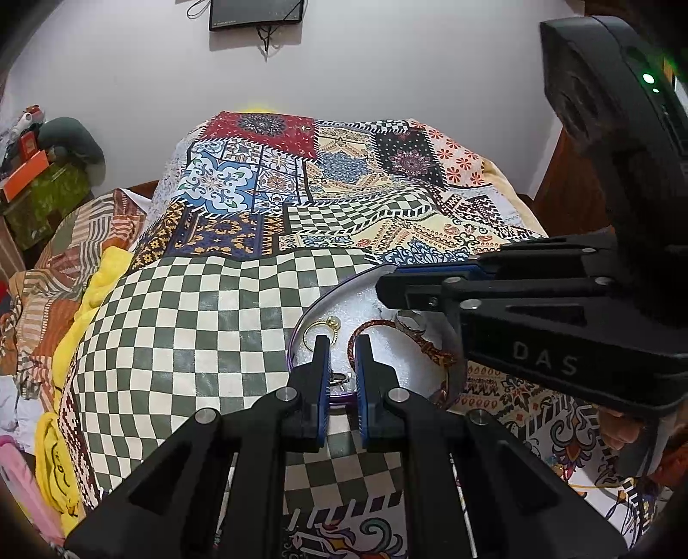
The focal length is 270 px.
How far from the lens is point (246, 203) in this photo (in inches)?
13.26

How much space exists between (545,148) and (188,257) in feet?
7.685

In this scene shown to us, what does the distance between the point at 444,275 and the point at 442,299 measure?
0.46 inches

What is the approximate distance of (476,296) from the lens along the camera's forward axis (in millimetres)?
86

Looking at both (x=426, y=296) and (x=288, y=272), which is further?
(x=288, y=272)

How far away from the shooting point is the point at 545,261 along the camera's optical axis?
98mm

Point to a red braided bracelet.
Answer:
(424, 346)

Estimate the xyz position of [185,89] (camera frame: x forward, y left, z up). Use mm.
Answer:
(817, 736, 866)

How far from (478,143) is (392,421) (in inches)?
71.15

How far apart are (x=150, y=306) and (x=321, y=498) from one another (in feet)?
0.533

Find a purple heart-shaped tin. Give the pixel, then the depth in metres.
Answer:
(301, 327), 0.150 metres

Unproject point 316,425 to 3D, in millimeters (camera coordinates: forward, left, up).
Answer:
(70, 8, -44)

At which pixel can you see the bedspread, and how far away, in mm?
(215, 323), 159 mm

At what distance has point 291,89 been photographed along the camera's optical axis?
0.986 metres

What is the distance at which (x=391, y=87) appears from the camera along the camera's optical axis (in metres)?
1.065

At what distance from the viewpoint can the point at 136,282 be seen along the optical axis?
16.1cm

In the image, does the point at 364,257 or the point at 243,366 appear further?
the point at 364,257

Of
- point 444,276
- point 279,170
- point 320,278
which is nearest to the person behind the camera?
point 444,276

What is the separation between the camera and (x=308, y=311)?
153 mm

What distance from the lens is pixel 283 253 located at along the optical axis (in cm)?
21.8

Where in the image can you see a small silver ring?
(339, 379)
